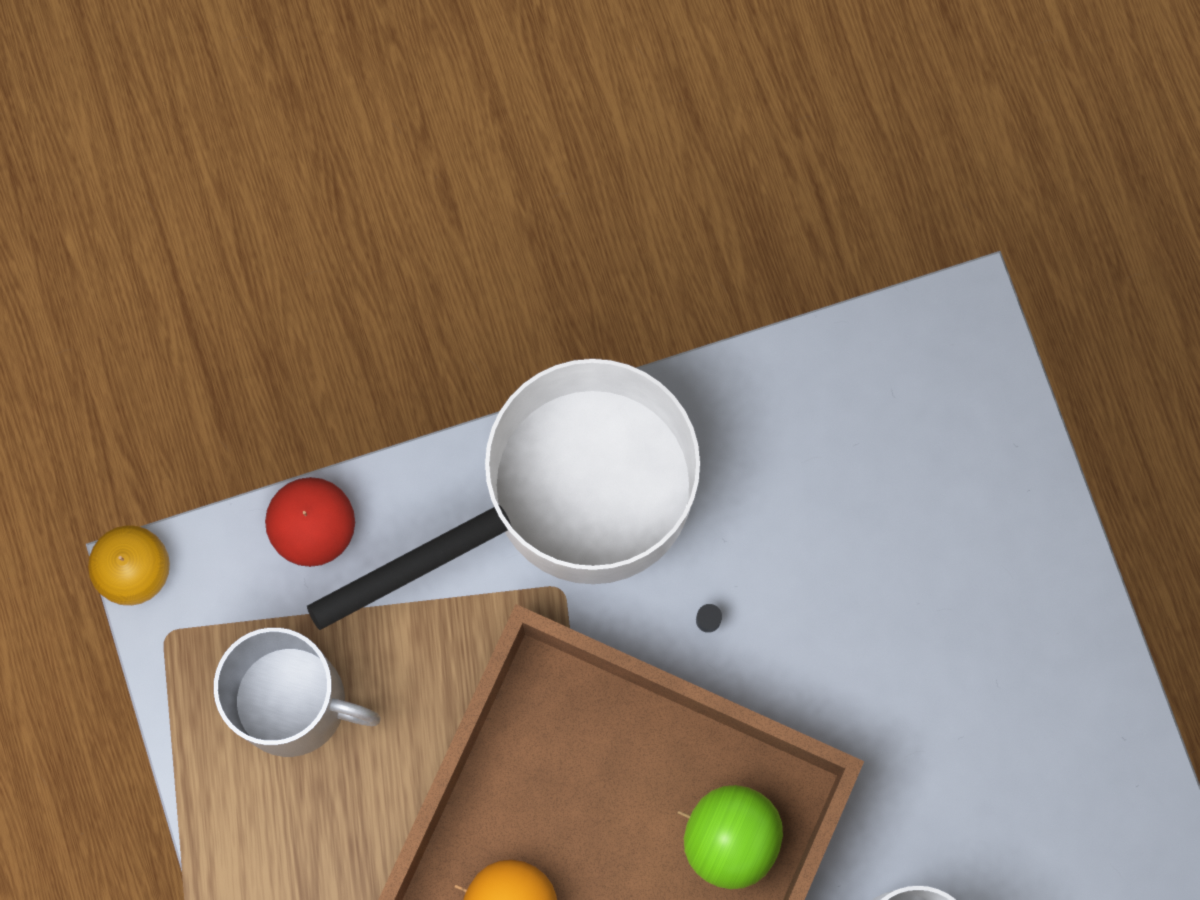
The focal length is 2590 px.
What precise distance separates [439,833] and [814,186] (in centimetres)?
116.1

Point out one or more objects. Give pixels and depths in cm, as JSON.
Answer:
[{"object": "cap", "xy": [708, 618], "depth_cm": 209.9}]

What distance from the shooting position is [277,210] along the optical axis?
2988 millimetres

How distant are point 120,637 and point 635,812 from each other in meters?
0.444

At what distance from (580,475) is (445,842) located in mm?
319

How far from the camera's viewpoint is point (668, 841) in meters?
2.082

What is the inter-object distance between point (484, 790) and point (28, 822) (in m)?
0.937

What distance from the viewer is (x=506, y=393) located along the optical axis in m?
2.945

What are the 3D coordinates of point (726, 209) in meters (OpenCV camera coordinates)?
(0.146, -0.277, 2.989)

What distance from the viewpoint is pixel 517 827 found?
2.085 metres

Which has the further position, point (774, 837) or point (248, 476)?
point (248, 476)

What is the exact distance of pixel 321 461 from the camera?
2929 mm

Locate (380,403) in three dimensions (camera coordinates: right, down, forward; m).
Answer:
(-0.249, -0.053, 2.943)

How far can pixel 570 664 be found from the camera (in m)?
2.111

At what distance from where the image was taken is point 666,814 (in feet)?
6.846

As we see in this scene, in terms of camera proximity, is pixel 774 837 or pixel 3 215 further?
pixel 3 215

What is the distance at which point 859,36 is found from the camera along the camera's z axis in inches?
119.32
